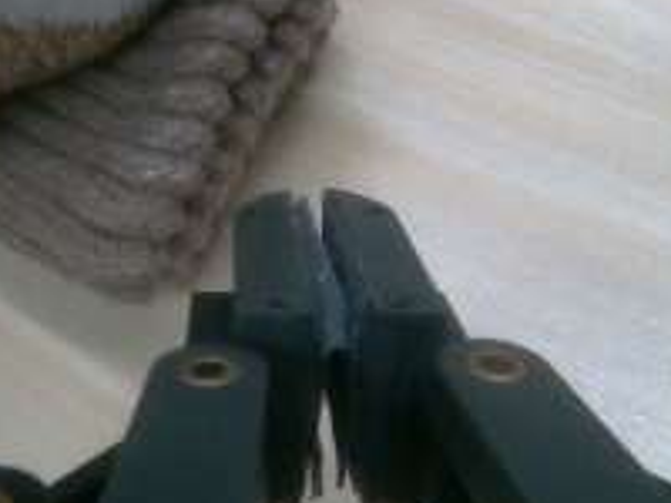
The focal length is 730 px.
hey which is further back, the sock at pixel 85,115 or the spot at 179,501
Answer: The sock at pixel 85,115
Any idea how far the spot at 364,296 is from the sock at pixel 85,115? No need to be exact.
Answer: About 4 in
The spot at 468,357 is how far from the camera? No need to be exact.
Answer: About 3 in
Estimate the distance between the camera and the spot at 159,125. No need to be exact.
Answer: About 6 in
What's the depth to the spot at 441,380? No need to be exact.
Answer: About 3 in
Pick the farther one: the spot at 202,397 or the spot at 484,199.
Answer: The spot at 484,199
